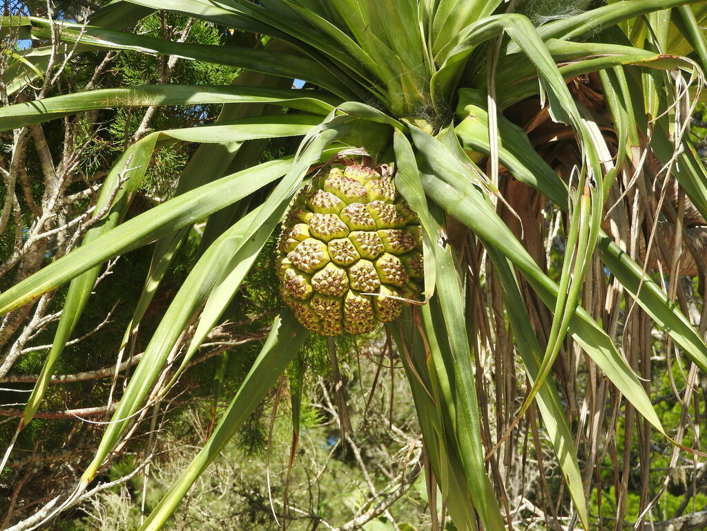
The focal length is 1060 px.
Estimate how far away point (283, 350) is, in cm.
127.9
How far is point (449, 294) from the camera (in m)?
1.18
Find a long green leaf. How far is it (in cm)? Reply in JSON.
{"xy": [192, 51], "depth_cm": 137.3}
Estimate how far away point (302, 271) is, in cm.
118.6
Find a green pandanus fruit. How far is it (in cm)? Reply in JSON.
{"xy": [349, 252], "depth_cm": 117.9}
